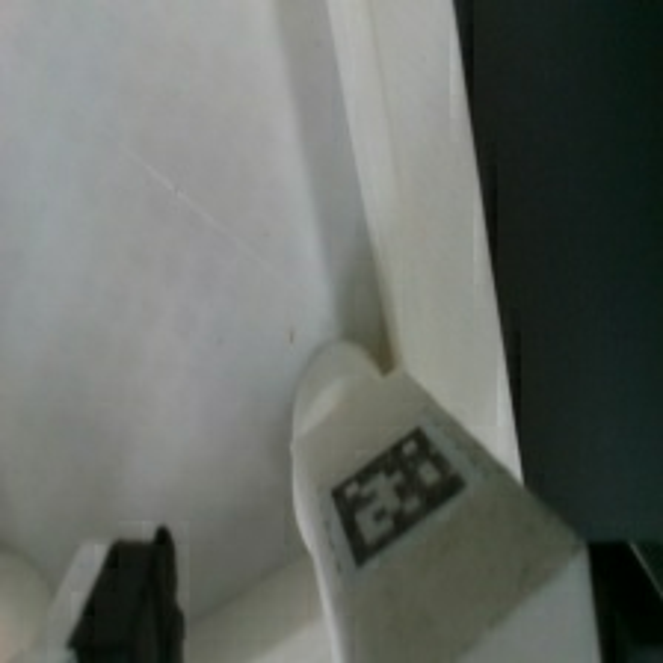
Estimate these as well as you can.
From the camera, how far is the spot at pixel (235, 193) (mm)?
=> 142
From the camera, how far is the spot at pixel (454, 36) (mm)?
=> 118
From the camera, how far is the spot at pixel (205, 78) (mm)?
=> 138
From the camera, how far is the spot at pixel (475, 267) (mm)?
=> 124
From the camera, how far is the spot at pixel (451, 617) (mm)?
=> 68
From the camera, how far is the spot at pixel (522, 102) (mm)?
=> 150
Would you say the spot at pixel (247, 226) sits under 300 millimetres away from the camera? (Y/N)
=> Y
